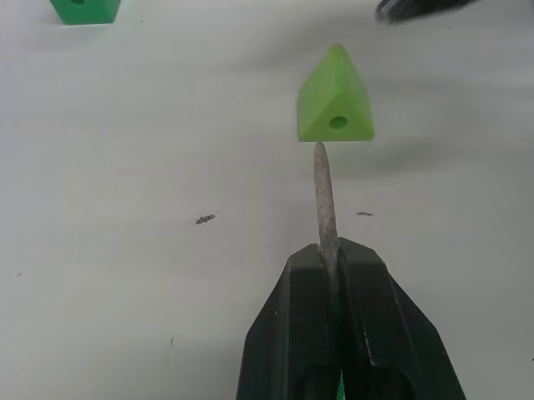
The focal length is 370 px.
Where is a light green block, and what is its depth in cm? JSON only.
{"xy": [333, 103], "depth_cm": 14.5}
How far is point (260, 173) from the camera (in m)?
0.16
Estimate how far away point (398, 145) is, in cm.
16.1
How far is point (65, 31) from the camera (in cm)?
21.5
